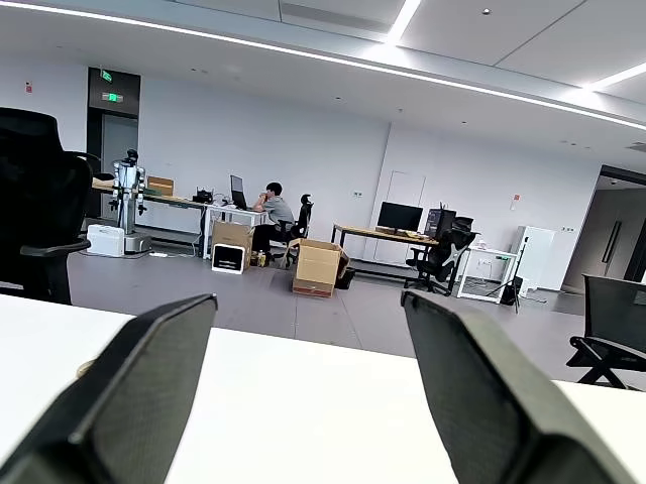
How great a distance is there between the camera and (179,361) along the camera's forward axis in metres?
0.077

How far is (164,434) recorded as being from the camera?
69 mm

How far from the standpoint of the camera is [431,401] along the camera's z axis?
0.264 feet

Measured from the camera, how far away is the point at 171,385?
0.237 feet

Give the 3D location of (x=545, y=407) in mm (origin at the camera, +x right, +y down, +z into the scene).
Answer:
(37, 23, 50)

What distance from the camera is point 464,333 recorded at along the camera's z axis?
0.216 ft

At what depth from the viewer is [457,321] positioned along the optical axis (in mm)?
68

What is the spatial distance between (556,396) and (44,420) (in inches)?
3.40

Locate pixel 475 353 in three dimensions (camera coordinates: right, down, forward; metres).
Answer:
(0.031, 0.018, 0.062)

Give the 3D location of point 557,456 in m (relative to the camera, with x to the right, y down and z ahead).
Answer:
(0.036, 0.029, 0.046)

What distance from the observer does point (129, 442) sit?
0.057 metres

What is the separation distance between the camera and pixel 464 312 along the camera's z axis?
0.071m

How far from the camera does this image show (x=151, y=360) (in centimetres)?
6.5
